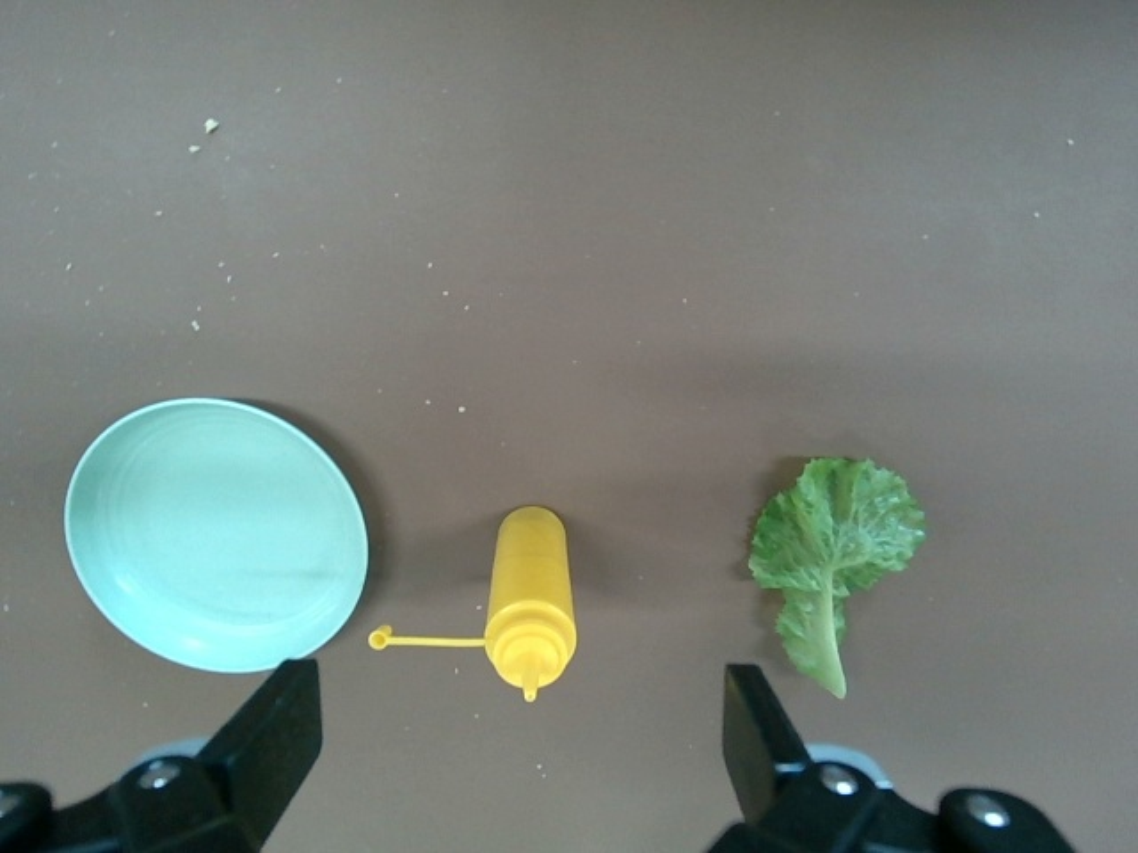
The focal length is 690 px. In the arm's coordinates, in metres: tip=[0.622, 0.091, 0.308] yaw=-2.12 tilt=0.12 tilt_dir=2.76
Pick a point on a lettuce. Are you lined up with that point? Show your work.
Lettuce: pixel (829, 546)
Where the gripper would land: (543, 412)
Gap right in the picture: about 0.193 m
Gap up in the picture: about -0.094 m
Picture right, in the arm's axes = (cos(yaw), sin(yaw)) = (cos(-2.12), sin(-2.12)) = (-0.522, -0.853)
Picture up, in the arm's axes = (-sin(yaw), cos(yaw)) = (0.853, -0.522)
Move = gap right * picture right + gap up * picture up = 0.193 * (-0.522, -0.853) + (-0.094) * (0.853, -0.522) = (-0.181, -0.116) m
Target = tip + move = (0.622, 0.091) + (-0.181, -0.116) = (0.441, -0.025) m
Distance to move = sqrt((-0.181)^2 + (-0.116)^2) = 0.215 m
Lined up (within 0.02 m)? 0.215 >= 0.02, so no
